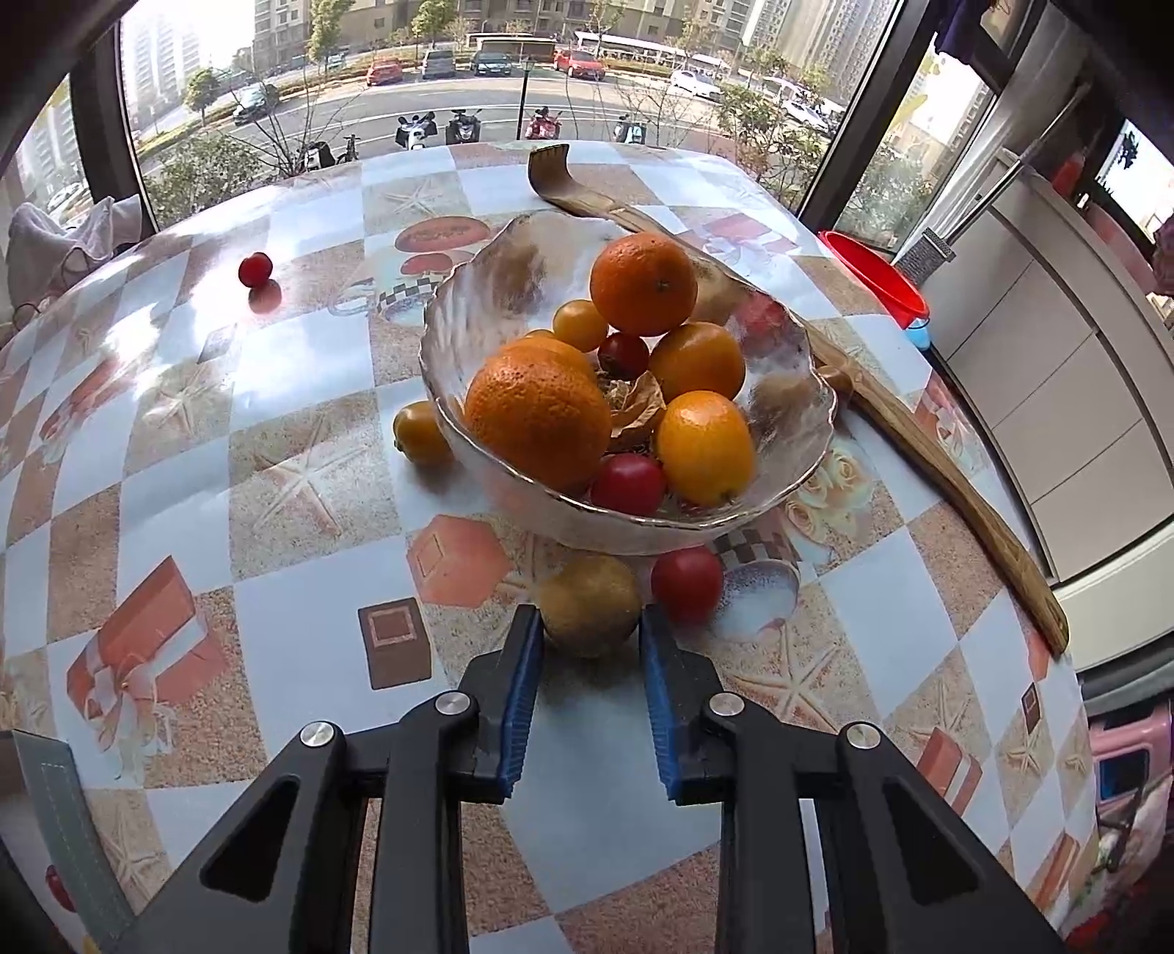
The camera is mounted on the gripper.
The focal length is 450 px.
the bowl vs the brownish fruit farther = bowl
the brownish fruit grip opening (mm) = 28
